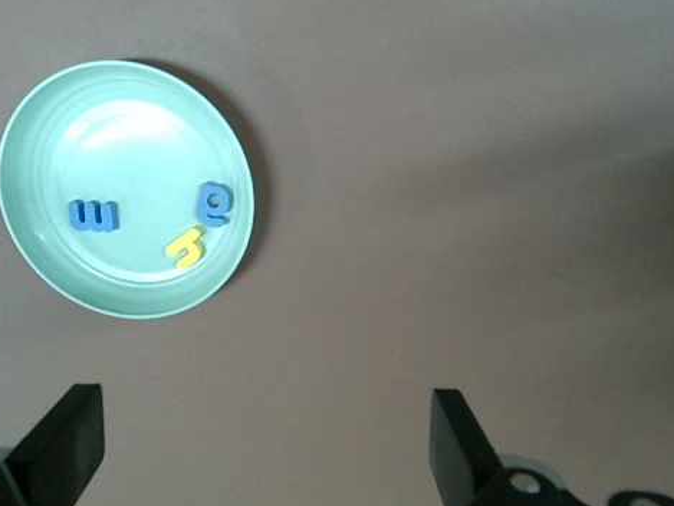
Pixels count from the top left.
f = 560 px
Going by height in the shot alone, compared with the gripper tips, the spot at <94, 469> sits lower.
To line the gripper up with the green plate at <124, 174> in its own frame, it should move 129 millimetres left and 63 millimetres up.
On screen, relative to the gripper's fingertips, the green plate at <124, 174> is higher.
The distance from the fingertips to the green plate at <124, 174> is 309 millimetres.
